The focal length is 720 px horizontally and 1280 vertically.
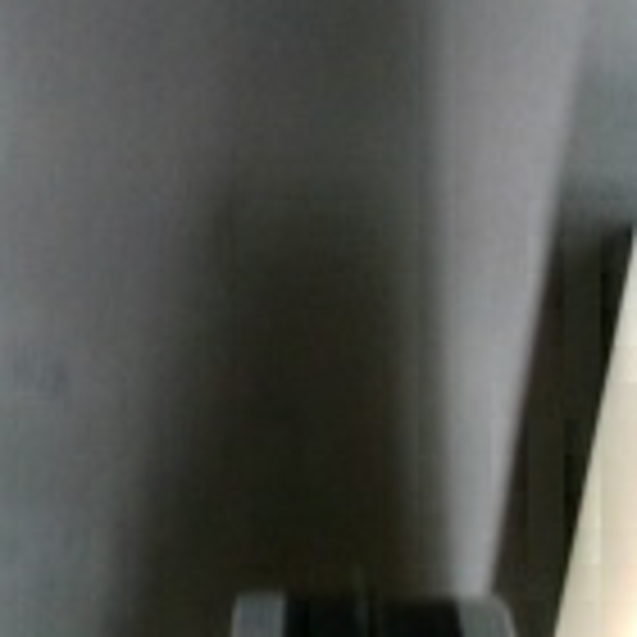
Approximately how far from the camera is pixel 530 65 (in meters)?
0.141

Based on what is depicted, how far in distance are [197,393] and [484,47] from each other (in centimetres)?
7.3

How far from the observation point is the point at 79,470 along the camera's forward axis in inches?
6.35

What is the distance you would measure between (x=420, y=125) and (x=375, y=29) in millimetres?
15

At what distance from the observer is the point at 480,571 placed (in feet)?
0.579

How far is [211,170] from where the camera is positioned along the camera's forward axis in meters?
0.143

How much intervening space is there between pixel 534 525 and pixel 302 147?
0.078 metres

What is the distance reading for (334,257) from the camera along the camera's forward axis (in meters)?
0.150

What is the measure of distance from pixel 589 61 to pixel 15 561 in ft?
0.457

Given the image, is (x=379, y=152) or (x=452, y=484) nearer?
(x=379, y=152)

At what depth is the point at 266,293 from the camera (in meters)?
0.152

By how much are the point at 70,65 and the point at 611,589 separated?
0.128 metres

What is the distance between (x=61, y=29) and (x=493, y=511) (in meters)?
0.112

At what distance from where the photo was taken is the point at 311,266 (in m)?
0.151

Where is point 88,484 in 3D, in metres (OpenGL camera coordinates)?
(-0.052, -0.021, -0.162)

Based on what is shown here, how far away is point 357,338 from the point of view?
15.6 cm

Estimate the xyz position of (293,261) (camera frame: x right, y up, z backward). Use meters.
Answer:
(-0.005, 0.007, -0.150)

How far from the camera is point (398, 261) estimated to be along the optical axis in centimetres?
15.2

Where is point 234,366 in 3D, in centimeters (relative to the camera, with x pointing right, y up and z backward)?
(-1.8, -0.6, -15.6)

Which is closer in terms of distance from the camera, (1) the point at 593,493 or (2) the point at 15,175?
(2) the point at 15,175

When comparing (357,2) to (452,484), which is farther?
(452,484)
